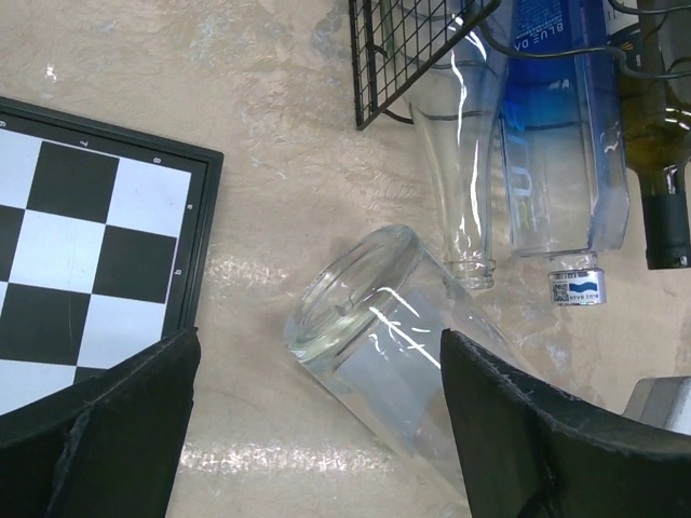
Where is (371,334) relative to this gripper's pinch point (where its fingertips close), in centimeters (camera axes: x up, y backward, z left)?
(-1.0, -7.1, -2.1)

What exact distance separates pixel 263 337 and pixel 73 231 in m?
0.117

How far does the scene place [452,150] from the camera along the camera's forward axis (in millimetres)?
274

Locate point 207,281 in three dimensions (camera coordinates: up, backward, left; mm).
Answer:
(-13, -270, 80)

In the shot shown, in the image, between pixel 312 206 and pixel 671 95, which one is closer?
pixel 312 206

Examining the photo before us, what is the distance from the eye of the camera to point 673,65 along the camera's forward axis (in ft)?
1.054

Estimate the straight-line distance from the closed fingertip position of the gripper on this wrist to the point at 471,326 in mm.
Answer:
120

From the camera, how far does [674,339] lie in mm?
413

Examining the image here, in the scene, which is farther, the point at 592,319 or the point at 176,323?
the point at 592,319

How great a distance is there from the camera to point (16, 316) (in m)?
0.215

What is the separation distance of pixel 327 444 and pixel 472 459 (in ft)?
0.627

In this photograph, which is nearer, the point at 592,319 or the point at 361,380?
the point at 361,380

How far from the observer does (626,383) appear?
15.26 inches

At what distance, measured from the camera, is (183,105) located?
0.893ft

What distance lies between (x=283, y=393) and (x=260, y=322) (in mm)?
46

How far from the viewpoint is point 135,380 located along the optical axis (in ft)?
0.332

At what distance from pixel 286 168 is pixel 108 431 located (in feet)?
0.731

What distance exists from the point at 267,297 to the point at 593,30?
263 mm

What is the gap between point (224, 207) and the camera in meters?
0.277

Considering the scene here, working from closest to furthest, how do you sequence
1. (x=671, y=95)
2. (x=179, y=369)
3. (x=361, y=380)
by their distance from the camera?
(x=179, y=369)
(x=361, y=380)
(x=671, y=95)

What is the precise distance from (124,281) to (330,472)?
0.553ft

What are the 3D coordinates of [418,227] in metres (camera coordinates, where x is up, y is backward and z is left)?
(0.022, -0.325, -0.051)

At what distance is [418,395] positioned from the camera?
0.227 metres

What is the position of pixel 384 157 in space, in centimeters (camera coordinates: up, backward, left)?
(7.0, -31.9, -2.7)

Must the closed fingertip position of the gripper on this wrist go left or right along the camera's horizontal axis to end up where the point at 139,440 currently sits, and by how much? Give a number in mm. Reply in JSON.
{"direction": "left", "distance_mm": 38}

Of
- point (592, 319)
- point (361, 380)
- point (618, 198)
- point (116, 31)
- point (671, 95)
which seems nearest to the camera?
point (361, 380)

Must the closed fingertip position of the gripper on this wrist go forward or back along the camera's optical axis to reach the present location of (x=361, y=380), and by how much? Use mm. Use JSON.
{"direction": "forward", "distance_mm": 75}
